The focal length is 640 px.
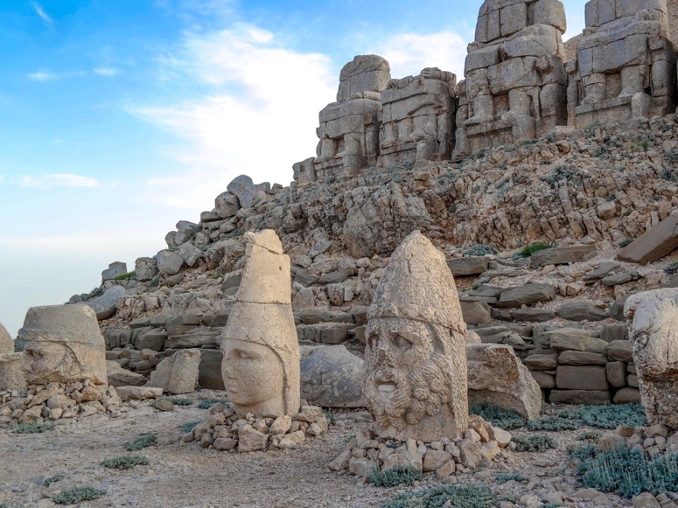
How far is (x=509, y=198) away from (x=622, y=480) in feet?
38.7

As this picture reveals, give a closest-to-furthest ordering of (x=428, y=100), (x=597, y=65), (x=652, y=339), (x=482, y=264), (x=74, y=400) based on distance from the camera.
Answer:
(x=652, y=339) < (x=74, y=400) < (x=482, y=264) < (x=597, y=65) < (x=428, y=100)

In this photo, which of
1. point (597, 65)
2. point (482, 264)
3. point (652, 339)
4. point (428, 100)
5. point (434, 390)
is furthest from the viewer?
point (428, 100)

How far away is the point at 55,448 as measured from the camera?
22.8 ft

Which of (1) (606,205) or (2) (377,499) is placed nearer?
(2) (377,499)

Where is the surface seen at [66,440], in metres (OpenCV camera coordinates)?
(-3.02, 2.08, 7.30)

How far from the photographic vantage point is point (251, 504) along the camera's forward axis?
463cm

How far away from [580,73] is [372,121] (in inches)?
290

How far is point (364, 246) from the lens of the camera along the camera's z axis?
17.8 metres

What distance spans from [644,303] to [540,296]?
6432mm

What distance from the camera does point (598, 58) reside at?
1649 centimetres

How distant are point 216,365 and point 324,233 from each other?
9.57 meters

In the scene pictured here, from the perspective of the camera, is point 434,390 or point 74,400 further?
point 74,400

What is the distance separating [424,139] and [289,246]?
5.40 metres

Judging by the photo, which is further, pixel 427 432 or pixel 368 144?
pixel 368 144

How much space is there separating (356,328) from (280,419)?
14.8 ft

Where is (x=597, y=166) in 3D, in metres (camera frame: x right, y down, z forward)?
(6.01, -2.04, 14.67)

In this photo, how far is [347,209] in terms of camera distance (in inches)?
737

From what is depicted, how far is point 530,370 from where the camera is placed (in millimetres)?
7884

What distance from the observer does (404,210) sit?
17219 mm

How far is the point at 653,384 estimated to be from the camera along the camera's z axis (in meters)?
4.47

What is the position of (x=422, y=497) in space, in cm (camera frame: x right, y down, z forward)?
(56, 163, 423)

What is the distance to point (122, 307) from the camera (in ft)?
56.4
